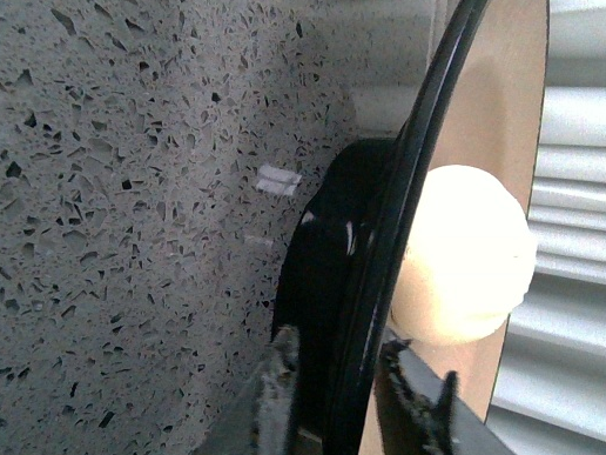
Query: What's the as-the-crow-flies distance from the bun located at <465, 253> to point <7, 347>?
1. 1.0 in
2. 2.1 in
3. 9.1 in
4. 4.3 in
Result: 4.
Query: Figure out whether the bun located at <465, 253> or point <529, 338> is nearer the camera.
1. point <529, 338>
2. the bun located at <465, 253>
Result: 2.
Query: Verify: point <327, 6> has smaller depth from the camera than point <48, 82>.
1. No
2. Yes
Result: 1.
Query: Camera-to-point <28, 66> range?
1. 4.8 in
2. 1.4 in
3. 8.7 in
4. 2.6 in
Result: 4.
Query: Any idea how far point <529, 338> is from point <398, 207>?
1. 11.6 in
2. 24.5 in
Result: 2.
Query: How far does the camera sit from point <398, 207>?
1. 2.6 in
2. 5.6 in
3. 3.8 in
Result: 1.
